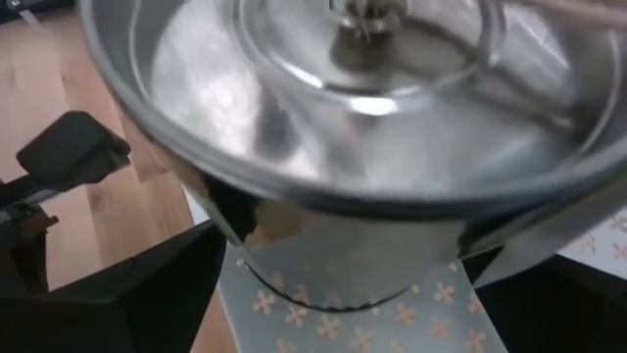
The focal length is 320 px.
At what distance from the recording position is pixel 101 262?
0.246 m

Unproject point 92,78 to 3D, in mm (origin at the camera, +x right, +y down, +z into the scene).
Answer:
(-236, -106, 334)

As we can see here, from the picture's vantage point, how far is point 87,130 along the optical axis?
16.0 cm

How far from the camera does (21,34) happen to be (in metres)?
0.365

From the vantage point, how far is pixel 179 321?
0.078m

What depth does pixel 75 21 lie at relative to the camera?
1.232 feet

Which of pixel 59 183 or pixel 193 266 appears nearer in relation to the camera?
pixel 193 266

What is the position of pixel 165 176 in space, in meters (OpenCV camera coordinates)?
(-0.133, -0.002, 0.280)

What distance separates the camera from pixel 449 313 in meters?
0.227

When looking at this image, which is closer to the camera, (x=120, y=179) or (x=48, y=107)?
(x=120, y=179)

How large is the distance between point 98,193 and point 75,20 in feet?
0.808

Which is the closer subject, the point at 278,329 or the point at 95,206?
the point at 278,329

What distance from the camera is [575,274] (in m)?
0.067

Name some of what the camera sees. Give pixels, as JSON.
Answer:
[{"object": "clear jar", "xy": [372, 127]}]

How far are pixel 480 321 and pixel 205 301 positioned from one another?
8.23 inches

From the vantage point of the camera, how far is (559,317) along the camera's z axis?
0.068 metres

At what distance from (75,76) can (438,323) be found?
1.362 feet

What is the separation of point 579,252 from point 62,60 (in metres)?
0.528
